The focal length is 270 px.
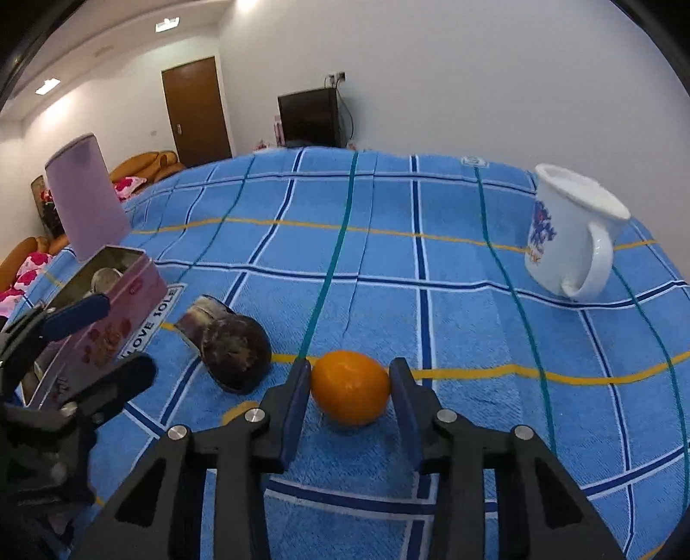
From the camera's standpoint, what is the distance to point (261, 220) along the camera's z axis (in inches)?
11.22

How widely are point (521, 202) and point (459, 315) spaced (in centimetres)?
18.5

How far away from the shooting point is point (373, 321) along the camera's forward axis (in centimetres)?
17.6

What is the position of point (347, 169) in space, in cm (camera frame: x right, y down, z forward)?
(0.0, -15.4, 29.5)

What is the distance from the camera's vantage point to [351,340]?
0.166 m

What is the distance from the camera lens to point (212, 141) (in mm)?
3256

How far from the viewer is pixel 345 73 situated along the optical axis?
1.247m

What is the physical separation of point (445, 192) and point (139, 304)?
331mm

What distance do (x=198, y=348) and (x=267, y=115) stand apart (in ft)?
9.748

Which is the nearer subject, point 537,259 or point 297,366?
point 297,366

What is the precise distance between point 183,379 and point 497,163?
39.5cm

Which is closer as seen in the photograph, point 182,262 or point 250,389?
point 250,389

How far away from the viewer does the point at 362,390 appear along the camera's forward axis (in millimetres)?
107

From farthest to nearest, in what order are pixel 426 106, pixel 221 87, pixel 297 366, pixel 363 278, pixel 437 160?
1. pixel 221 87
2. pixel 426 106
3. pixel 437 160
4. pixel 363 278
5. pixel 297 366

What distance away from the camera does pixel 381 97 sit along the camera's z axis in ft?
3.903

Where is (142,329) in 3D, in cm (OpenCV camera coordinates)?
(-18.5, 3.0, 18.5)

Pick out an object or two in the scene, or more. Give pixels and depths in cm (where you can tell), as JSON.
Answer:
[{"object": "dark round fruit", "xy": [236, 356], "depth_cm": 13.0}, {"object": "pink tin", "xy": [105, 323]}, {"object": "white mug", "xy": [569, 241], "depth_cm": 14.7}, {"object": "orange", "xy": [350, 387], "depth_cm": 10.7}]

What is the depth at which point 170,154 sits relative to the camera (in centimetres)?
264.0
